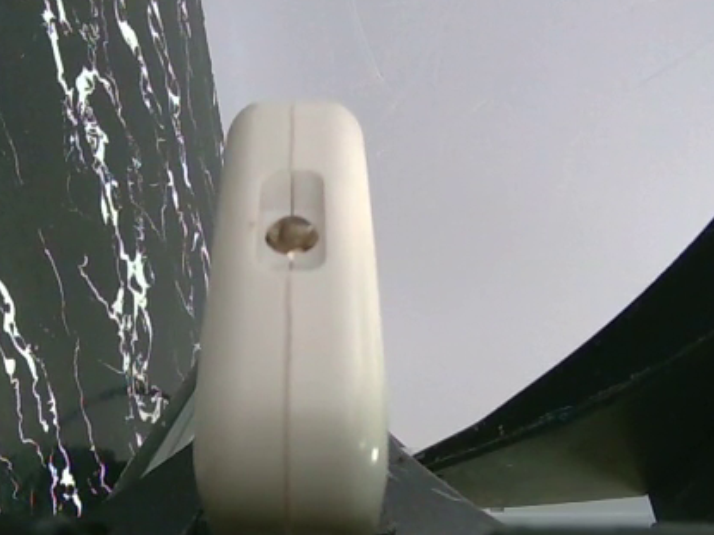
### Which is closer to where the photo was taken from, pixel (236, 190) or pixel (618, 166)?
pixel (236, 190)

### Tell me the distance from the viewpoint to the white remote control near (289, 365). Give it in millimetres.
60 millimeters

### Estimate the camera's range to pixel (663, 458). Give it in millimetres.
167 millimeters

### Of pixel (656, 138) and pixel (556, 448), is the latter farther from the camera?
no

